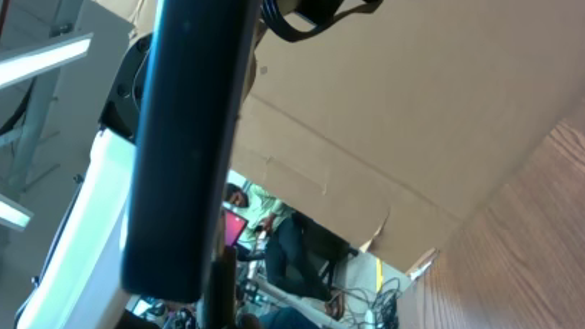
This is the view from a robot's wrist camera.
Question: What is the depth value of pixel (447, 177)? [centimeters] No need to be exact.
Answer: 98 cm

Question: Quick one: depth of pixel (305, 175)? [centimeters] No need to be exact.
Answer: 104 cm

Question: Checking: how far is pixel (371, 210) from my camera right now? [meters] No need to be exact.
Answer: 1.05 m

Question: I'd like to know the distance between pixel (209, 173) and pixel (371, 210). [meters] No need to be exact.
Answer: 1.00 m

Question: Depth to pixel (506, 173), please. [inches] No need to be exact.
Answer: 38 in

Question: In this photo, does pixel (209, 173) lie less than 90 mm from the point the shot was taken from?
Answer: yep

